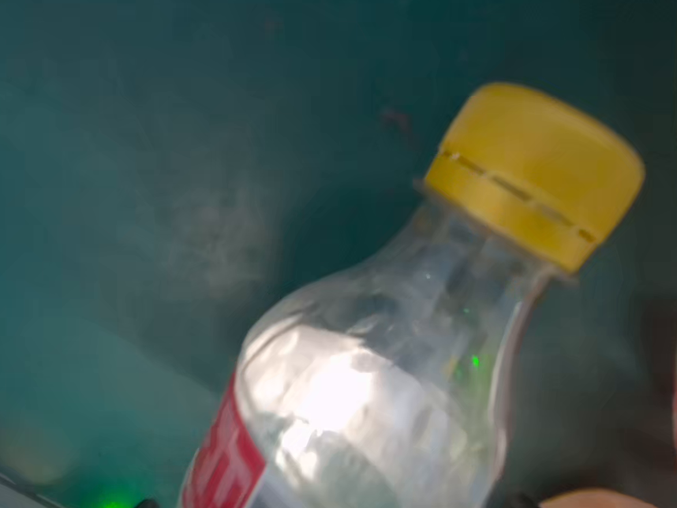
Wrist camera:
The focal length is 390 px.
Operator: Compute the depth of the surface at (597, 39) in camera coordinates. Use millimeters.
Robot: Around 86 millimeters.
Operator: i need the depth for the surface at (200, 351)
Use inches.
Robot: Somewhere near 4.6 inches.
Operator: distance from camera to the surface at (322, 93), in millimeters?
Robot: About 93 millimeters.
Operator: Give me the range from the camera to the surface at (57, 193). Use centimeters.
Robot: Maybe 10.5 centimeters.
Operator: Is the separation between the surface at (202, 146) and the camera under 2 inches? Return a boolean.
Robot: False
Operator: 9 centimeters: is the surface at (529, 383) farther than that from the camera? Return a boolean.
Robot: True
